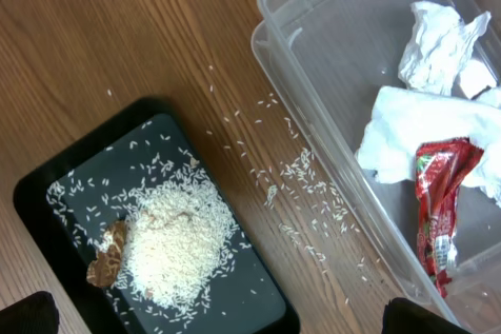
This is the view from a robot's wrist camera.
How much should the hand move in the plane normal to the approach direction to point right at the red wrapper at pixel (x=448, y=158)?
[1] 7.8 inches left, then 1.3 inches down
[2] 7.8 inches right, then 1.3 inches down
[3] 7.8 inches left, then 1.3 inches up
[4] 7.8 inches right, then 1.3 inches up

2

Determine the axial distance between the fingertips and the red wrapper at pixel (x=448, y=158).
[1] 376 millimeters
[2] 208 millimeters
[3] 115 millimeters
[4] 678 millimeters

2

